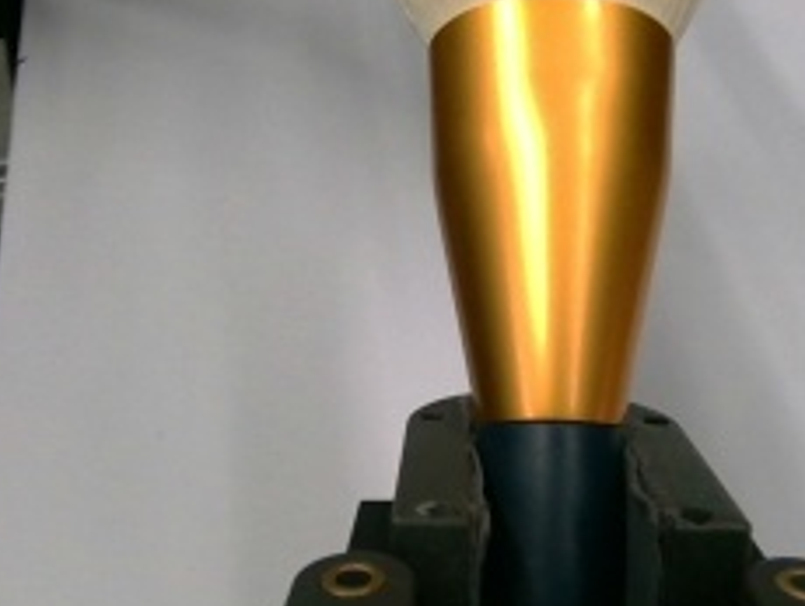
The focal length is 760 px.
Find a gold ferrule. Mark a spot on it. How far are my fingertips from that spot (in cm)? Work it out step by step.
Where the fingertips would meet: at (520, 461), depth ≈ 11.2 cm
Gold ferrule: at (551, 64), depth ≈ 7.6 cm
Ahead = object depth − fingertip depth = 7.6 − 11.2 = -3.6 cm
Right of the fingertips ≈ 0.0 cm
Down from the fingertips ≈ -4.2 cm
Straight-line distance = √(ahead² + right² + down²) = √((-3.6)² + 0.0² + (-4.2)²) = 5.5 cm
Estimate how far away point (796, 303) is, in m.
0.223
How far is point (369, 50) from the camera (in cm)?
27.8
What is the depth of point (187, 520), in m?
0.186
